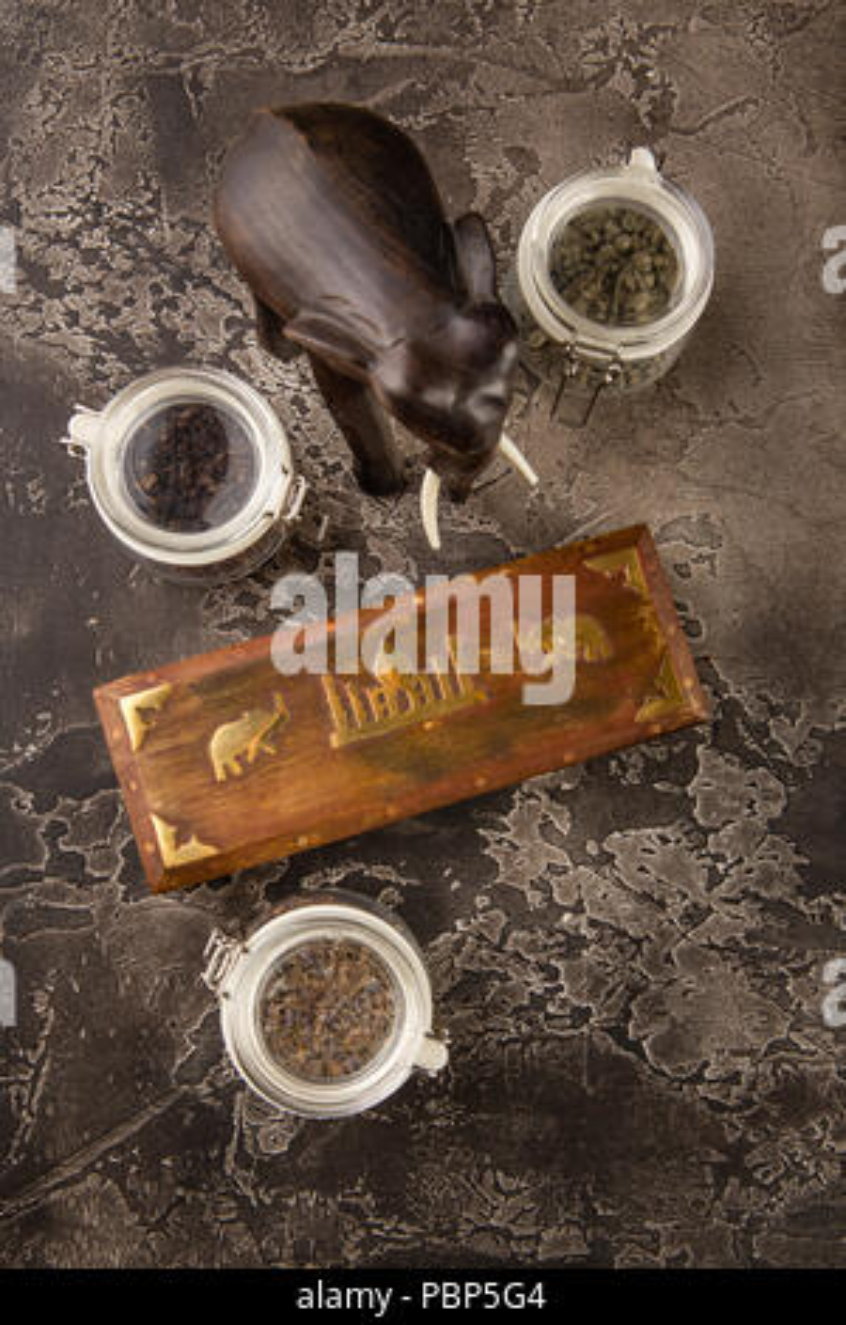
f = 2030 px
* **far object the wooden elephant figurine vs the wooden box:** wooden box
* **the wooden box long side (millimeters):** 245
* **estimated width of the small glass jar seen at (610, 339) (millimeters):** 81
* **width across the glass jar lid seen at (325, 1007) (millimeters):** 94
